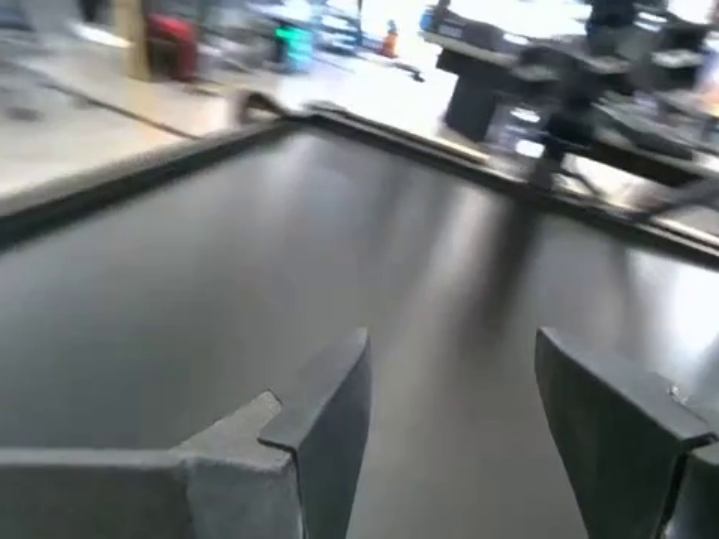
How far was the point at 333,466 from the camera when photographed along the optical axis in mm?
74

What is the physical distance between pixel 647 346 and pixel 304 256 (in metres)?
0.31

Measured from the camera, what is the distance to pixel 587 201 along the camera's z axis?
658mm

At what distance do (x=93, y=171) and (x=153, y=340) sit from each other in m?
0.22

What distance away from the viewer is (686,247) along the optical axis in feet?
2.09

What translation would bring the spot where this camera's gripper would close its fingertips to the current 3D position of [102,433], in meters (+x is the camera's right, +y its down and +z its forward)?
(-0.138, 0.055, 0.125)

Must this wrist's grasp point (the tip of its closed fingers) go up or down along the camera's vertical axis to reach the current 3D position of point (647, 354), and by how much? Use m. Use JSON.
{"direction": "down", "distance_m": 0.053}

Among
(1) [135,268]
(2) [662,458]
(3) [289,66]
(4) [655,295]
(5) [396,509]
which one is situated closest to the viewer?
(2) [662,458]

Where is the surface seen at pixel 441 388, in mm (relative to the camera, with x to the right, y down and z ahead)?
(53, 76, 307)

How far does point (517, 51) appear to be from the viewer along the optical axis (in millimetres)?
493

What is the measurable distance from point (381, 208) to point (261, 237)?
0.15 meters

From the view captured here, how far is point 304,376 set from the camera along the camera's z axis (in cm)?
8.0

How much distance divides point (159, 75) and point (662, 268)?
11.901 feet

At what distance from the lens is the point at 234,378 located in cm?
27.7

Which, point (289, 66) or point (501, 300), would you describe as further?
point (289, 66)

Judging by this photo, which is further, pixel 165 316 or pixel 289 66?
pixel 289 66

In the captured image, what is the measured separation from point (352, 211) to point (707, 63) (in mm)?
377

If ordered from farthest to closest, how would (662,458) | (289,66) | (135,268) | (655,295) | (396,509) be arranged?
(289,66)
(655,295)
(135,268)
(396,509)
(662,458)

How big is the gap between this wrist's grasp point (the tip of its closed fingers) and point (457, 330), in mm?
263

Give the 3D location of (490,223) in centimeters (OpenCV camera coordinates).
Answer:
(15.5, -5.4, 55.7)

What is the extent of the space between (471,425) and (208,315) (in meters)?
0.18

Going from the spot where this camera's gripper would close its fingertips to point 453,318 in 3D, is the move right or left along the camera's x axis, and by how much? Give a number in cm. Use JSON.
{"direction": "right", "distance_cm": 5.3}

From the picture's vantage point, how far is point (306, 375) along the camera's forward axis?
8.1 centimetres

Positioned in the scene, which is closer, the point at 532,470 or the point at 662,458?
the point at 662,458

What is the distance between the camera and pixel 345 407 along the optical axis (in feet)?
0.26

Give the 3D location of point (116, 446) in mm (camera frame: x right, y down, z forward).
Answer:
(-109, 80, 229)

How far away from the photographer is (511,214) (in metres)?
0.60
